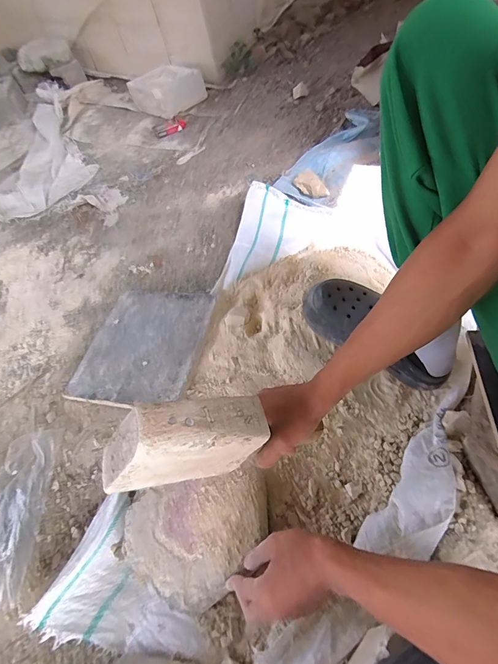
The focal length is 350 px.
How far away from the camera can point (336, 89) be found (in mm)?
1130

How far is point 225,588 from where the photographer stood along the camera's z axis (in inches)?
19.51

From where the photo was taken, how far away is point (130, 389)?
68.4 cm

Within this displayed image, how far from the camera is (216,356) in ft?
2.204

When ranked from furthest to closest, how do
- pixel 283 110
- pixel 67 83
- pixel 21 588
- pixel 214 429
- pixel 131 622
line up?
pixel 67 83 > pixel 283 110 > pixel 21 588 > pixel 131 622 > pixel 214 429

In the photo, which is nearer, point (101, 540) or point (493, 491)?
point (493, 491)

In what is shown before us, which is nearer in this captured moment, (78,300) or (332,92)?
(78,300)

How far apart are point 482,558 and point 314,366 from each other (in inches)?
13.32

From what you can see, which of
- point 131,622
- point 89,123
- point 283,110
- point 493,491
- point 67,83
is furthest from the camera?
point 67,83

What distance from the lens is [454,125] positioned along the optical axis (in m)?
0.310

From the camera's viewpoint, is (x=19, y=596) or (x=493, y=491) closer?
(x=493, y=491)

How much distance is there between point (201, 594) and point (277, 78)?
1.533m

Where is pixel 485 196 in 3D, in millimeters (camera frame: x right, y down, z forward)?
(208, -119, 279)

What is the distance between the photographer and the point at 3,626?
22.37 inches

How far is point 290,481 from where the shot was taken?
1.823ft

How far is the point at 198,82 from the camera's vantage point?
1217 millimetres

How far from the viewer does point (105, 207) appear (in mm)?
976

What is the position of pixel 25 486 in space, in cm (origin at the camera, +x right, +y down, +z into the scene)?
(-35.2, 23.9, 64.3)

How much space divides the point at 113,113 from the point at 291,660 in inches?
61.66

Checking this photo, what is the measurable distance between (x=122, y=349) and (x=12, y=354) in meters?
0.235

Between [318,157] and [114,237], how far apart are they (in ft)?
1.940

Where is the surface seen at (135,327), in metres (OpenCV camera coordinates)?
(-0.224, -0.016, 0.751)

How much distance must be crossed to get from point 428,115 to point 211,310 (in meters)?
0.509
